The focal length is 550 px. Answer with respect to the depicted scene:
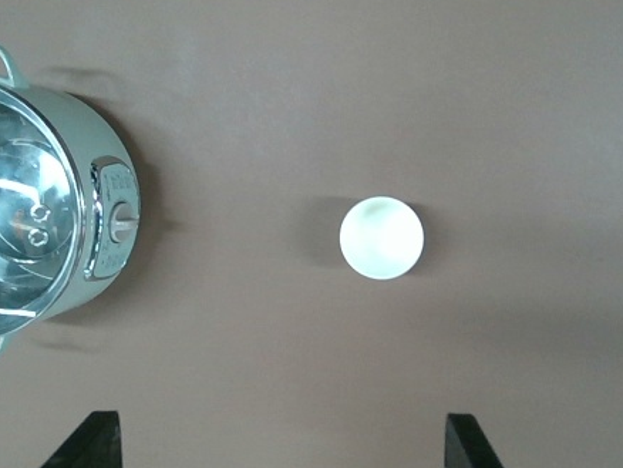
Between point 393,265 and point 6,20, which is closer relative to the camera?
point 393,265

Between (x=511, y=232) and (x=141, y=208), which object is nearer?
(x=511, y=232)

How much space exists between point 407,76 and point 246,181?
20.4 centimetres

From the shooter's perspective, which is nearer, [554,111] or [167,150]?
[554,111]

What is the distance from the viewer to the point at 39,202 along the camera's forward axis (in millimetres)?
559

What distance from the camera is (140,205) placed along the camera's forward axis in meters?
0.582

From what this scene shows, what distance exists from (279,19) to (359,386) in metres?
0.408

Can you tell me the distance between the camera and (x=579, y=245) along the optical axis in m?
0.572

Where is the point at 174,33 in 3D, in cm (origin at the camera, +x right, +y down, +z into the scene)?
(-14.8, -21.6, 59.3)

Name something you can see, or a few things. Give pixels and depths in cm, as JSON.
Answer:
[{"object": "cup", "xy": [381, 238], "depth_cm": 51.1}]

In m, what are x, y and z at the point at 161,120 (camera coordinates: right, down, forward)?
(-0.165, -0.125, 0.607)

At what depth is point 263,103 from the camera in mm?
592

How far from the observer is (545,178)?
1.861ft

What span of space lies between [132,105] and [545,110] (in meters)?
0.439

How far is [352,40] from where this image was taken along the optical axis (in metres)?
0.573

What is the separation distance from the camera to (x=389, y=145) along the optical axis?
1.910 feet

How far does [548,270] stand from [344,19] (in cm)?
33.9

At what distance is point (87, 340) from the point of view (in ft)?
2.140
